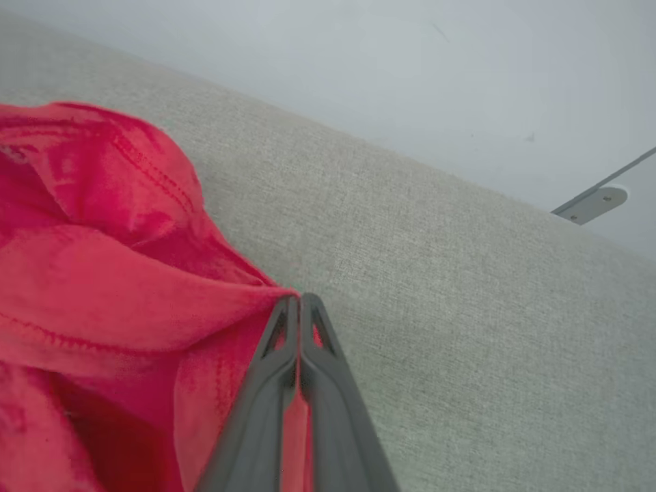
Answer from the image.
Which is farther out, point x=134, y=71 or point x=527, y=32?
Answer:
point x=527, y=32
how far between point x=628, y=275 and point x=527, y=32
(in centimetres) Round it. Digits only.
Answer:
22
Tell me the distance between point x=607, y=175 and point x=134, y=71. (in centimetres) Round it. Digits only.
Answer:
50
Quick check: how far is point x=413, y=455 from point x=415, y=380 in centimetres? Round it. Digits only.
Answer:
4
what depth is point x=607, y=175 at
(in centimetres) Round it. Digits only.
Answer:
42
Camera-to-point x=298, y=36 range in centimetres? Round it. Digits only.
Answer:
35
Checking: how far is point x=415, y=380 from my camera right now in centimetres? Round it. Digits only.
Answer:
18
